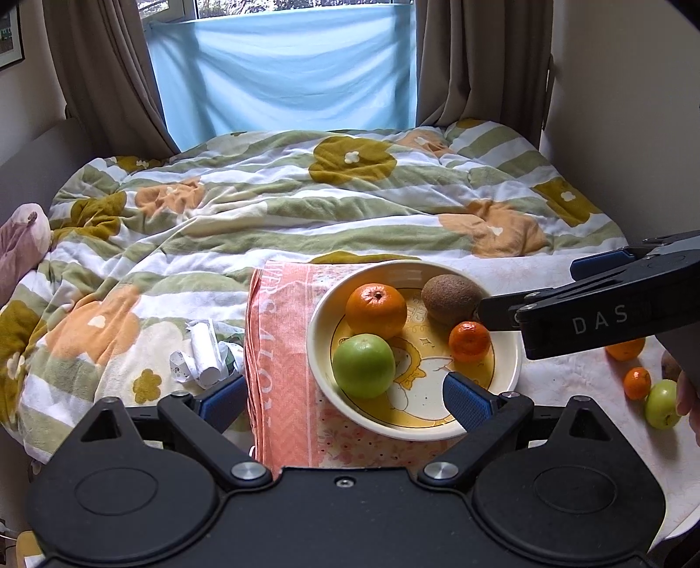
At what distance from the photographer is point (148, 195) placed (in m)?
0.827

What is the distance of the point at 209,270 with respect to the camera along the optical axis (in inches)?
27.65

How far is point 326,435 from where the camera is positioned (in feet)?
0.851

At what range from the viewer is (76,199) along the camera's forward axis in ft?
2.590

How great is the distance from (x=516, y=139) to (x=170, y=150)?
1.420 metres

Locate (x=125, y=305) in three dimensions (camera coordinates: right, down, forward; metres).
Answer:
(-0.495, 0.006, 0.615)

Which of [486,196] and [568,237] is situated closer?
[568,237]

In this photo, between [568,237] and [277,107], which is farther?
[277,107]

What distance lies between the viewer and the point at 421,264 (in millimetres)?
346

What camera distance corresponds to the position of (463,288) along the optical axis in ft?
0.987

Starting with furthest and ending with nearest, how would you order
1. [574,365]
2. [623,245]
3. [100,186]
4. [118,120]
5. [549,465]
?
[118,120]
[100,186]
[623,245]
[574,365]
[549,465]

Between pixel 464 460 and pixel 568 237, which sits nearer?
pixel 464 460

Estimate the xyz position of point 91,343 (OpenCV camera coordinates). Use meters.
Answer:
(-0.519, 0.083, 0.514)

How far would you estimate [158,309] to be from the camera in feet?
2.037

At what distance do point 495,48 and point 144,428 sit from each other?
144.1 cm

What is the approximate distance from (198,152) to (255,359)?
117.6 centimetres

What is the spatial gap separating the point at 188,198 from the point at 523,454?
983 millimetres

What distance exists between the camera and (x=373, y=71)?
1.173 meters

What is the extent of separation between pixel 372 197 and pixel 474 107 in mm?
683

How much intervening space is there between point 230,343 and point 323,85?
1.222 meters

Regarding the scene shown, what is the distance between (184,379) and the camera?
0.504m

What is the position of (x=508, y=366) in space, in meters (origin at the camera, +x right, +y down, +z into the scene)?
(0.147, 0.058, 0.266)

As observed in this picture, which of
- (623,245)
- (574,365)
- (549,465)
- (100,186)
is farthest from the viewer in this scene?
(100,186)
